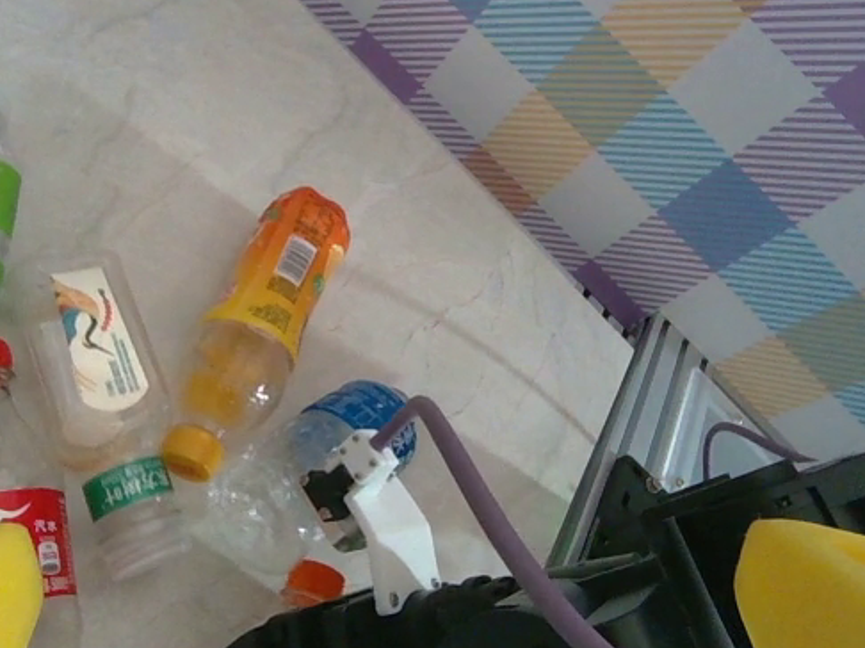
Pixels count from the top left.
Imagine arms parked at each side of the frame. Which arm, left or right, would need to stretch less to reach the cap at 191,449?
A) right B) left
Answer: B
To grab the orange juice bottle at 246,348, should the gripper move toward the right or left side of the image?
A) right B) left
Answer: B
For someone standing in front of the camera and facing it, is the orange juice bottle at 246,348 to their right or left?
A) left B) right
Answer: B
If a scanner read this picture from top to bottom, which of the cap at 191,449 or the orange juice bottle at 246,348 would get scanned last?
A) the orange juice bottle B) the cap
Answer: B
